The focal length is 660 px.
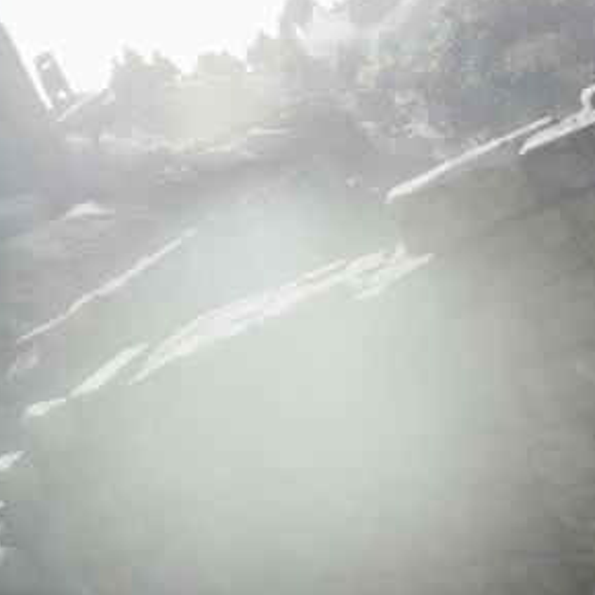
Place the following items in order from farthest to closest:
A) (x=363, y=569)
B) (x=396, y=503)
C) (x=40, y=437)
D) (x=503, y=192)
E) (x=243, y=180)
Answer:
(x=243, y=180) > (x=40, y=437) > (x=363, y=569) > (x=396, y=503) > (x=503, y=192)

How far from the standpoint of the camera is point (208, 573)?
5830 mm

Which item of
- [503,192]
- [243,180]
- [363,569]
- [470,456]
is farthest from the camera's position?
[243,180]

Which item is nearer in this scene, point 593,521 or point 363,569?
point 593,521

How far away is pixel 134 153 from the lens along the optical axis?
52956mm

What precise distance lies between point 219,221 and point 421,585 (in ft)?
36.2

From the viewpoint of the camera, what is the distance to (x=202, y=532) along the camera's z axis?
5663mm

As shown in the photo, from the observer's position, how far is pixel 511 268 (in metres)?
4.07

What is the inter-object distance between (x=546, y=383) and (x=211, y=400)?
2.32m

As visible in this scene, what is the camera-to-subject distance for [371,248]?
2427 cm

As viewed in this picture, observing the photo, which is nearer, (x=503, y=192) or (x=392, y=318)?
(x=503, y=192)

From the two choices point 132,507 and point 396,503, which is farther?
point 132,507

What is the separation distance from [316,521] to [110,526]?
192cm

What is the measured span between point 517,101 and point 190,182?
44.9 feet

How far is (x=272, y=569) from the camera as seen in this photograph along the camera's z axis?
18.3ft

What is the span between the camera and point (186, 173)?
28506 millimetres

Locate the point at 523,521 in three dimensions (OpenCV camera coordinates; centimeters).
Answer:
(140, 135, 471)

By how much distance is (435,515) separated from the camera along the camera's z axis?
16.1 ft

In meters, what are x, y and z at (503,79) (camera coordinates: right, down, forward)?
(8.48, -9.17, 27.12)

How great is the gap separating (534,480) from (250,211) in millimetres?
12884

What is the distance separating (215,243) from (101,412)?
9768 mm

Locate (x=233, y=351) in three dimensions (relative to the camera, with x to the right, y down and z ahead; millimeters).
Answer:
(-474, 343, 4804)

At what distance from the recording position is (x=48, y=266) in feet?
76.3
